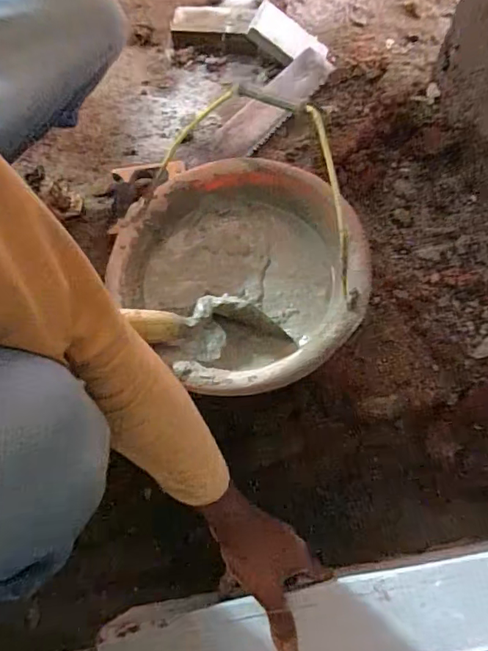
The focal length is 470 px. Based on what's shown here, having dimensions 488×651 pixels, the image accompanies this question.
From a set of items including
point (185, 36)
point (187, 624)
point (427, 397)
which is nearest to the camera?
point (187, 624)

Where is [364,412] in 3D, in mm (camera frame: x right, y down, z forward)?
(165, 115, 672)

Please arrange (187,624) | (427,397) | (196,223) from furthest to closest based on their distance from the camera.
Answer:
(427,397)
(196,223)
(187,624)

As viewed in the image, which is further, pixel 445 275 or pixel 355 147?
pixel 355 147

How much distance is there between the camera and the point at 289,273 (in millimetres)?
571

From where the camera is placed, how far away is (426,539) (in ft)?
2.380

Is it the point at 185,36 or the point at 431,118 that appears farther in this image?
the point at 185,36

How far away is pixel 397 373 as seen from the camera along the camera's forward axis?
0.676 m

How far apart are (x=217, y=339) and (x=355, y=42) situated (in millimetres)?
716

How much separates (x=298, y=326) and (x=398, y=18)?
2.652 feet

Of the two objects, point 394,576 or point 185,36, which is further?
point 185,36

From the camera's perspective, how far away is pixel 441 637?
0.498 m

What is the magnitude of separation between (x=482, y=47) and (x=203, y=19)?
488 millimetres

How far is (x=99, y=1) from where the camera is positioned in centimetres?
48.0

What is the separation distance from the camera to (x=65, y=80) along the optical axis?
47.5 centimetres

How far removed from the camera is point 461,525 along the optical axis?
71.1 cm

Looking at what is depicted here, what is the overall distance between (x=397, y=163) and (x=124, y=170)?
0.454m

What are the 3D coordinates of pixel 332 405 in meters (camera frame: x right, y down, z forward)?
(0.121, 0.106, 0.669)

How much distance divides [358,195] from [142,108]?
0.428 metres

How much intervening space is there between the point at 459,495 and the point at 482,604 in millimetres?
215

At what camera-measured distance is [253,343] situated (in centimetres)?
55.2

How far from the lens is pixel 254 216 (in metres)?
0.602

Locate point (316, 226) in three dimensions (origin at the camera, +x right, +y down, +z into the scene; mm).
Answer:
(90, -125, 580)
